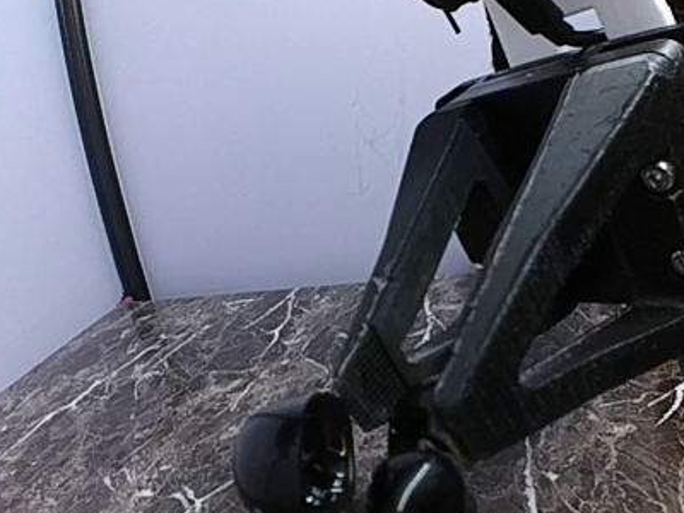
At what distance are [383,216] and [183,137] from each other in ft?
1.016

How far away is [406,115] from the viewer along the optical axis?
702 millimetres

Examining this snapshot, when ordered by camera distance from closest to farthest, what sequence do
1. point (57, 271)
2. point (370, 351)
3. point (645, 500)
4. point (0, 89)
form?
point (370, 351) < point (645, 500) < point (0, 89) < point (57, 271)

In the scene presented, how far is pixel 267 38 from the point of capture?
0.724 m

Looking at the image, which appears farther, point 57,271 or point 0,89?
point 57,271

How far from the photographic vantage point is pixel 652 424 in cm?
33.2

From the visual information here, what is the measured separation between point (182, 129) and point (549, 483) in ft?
2.241

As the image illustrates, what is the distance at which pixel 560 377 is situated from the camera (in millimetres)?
100

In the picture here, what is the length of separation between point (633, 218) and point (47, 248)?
799 mm

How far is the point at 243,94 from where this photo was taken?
761 mm

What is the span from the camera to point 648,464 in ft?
0.982

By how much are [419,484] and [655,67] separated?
0.283 feet

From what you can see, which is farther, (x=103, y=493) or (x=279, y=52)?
(x=279, y=52)

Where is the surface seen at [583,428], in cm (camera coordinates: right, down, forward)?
(15.7, 11.2, 34.9)

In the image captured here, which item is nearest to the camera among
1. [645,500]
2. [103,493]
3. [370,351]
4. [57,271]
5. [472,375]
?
[472,375]

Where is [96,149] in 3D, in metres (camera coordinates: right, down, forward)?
(-0.377, -0.164, 0.839)

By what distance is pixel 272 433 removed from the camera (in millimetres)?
92

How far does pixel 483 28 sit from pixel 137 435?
56.2 cm

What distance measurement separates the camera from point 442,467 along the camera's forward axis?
0.080 m

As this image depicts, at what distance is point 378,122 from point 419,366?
0.622 metres

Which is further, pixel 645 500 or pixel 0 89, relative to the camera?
pixel 0 89

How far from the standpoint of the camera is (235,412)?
1.539ft

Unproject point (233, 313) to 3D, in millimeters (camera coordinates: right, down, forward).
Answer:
(-131, 68, 698)
